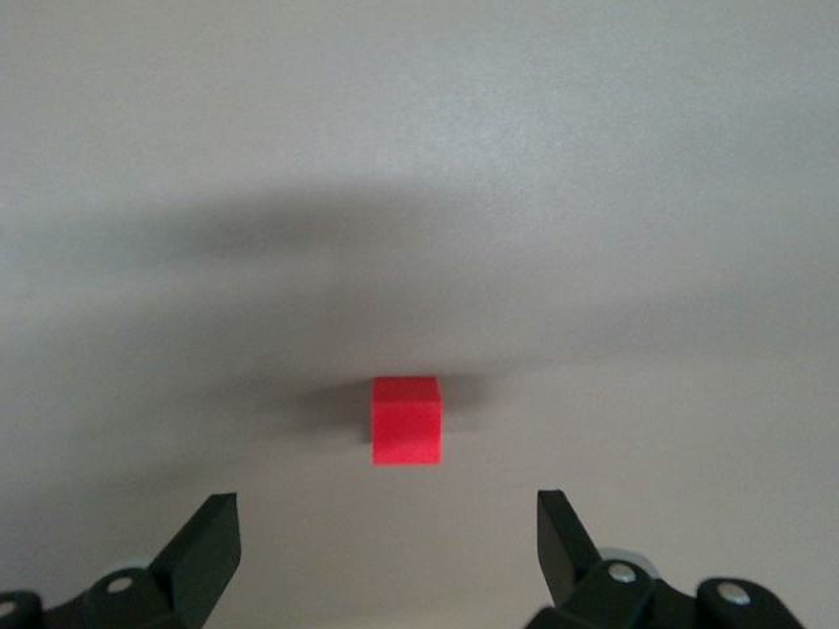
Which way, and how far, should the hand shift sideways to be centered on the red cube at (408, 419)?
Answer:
Right 5 mm
